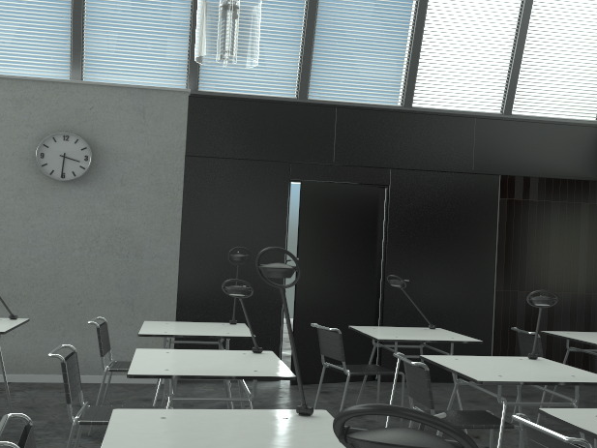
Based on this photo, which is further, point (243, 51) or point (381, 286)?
point (381, 286)

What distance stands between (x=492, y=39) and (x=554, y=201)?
1.66m

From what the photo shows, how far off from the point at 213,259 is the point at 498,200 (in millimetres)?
2744

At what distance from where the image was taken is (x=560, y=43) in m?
7.99

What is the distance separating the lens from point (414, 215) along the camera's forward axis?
7.96 m

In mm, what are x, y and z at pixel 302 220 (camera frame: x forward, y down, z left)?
(7555, -34, -36)

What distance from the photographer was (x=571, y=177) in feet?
26.8

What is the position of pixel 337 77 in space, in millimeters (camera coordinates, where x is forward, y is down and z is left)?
(7848, -1336, -356)

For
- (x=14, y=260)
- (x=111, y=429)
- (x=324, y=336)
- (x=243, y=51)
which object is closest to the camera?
(x=111, y=429)

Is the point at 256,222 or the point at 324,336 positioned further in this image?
the point at 256,222

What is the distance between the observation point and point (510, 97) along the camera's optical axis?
8065 mm

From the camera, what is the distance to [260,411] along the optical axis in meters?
2.83

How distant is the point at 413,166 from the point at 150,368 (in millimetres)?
4683

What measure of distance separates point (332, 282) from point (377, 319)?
622 millimetres

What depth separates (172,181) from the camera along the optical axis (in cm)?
741

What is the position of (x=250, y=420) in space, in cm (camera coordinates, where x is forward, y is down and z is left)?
(268, 61, 15)

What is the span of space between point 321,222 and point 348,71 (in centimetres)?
142

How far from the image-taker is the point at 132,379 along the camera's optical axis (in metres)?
7.33

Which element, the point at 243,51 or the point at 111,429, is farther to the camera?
the point at 243,51

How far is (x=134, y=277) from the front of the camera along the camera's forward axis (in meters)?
7.34

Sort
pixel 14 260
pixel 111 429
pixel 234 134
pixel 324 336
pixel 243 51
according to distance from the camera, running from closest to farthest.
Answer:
pixel 111 429 → pixel 243 51 → pixel 324 336 → pixel 14 260 → pixel 234 134

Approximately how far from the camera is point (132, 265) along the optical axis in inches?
289

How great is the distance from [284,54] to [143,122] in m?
1.39
